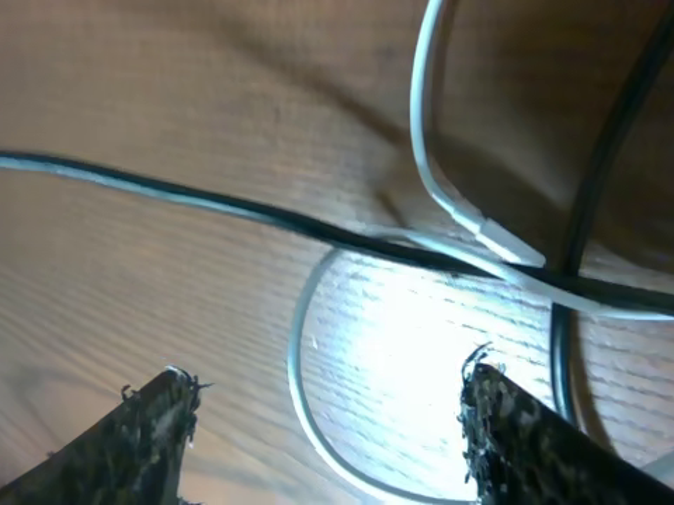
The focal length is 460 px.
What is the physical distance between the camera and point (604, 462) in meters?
0.07

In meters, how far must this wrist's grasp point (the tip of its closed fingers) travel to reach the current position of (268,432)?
0.10

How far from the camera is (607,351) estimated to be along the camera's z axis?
119 mm

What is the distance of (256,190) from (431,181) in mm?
59

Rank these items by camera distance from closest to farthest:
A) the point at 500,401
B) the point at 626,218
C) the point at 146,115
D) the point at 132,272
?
the point at 500,401 → the point at 626,218 → the point at 146,115 → the point at 132,272

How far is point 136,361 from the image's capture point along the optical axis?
0.682 feet

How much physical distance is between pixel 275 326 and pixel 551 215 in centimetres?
9.7

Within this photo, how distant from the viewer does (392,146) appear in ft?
0.42

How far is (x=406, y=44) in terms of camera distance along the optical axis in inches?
4.64

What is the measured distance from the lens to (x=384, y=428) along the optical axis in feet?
0.52

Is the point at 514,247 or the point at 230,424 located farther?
the point at 230,424

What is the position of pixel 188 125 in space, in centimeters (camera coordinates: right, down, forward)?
(-5.1, -4.4, 15.5)

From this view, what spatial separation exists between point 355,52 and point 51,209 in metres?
0.16

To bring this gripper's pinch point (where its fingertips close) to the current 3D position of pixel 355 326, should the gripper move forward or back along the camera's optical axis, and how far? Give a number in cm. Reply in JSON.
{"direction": "forward", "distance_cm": 5.5}

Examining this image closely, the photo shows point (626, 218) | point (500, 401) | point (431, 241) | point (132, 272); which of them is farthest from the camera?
point (132, 272)

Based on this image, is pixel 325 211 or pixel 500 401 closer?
pixel 500 401

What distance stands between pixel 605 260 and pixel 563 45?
5.1cm

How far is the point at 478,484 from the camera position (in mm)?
92

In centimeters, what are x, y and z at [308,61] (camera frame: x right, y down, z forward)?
(-0.8, -5.5, 13.0)

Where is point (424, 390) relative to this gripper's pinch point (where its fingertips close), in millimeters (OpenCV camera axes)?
(32, 10, 51)

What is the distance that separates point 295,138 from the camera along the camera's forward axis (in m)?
0.14

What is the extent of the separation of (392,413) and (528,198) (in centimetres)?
8.3

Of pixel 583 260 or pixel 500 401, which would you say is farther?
pixel 583 260

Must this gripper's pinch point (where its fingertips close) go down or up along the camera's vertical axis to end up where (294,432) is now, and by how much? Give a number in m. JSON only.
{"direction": "down", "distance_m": 0.036}

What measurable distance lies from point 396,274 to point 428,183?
1.15 inches

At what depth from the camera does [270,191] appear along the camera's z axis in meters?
0.15

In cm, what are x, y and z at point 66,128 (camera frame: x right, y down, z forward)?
(-11.2, -5.1, 18.2)
